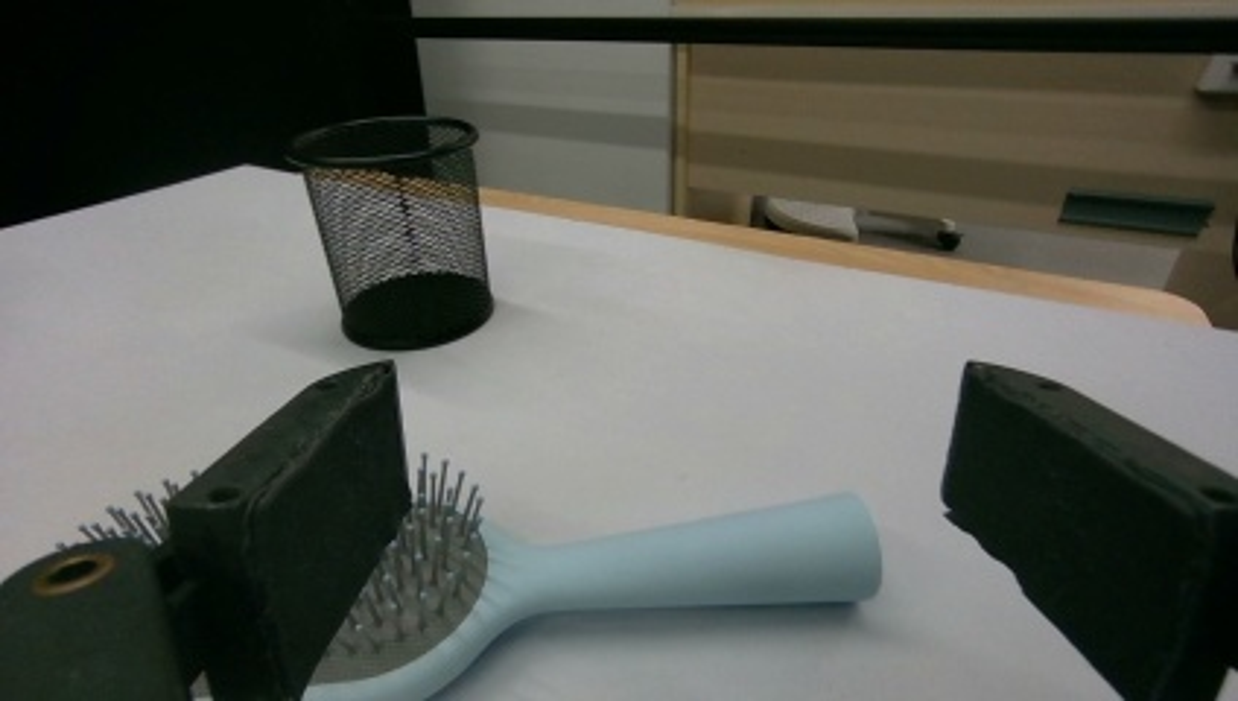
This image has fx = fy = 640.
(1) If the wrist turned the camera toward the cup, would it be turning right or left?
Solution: left
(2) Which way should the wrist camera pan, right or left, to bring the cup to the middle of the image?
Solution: left
